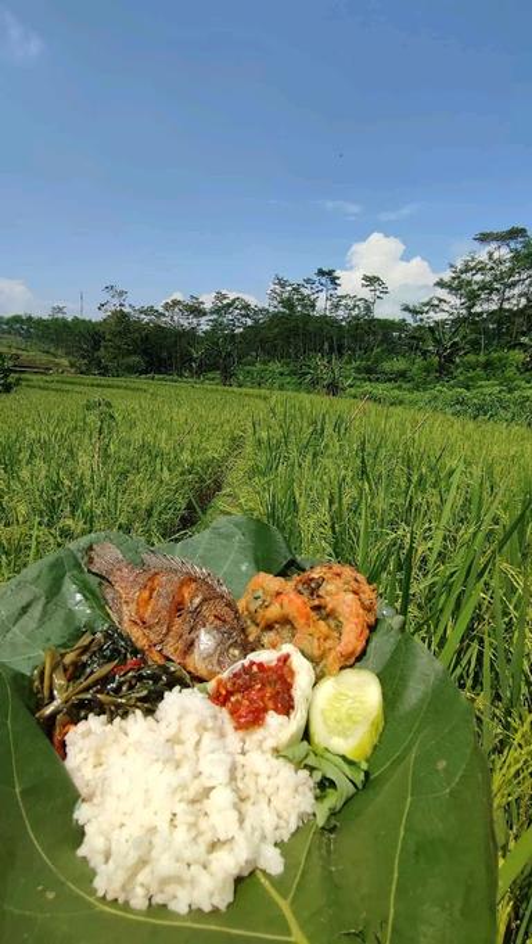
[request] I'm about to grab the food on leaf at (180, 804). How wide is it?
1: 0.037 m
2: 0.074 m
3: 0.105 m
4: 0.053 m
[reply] 3
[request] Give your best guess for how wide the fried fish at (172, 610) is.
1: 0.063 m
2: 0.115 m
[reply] 1
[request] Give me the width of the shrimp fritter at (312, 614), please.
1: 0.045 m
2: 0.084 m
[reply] 2
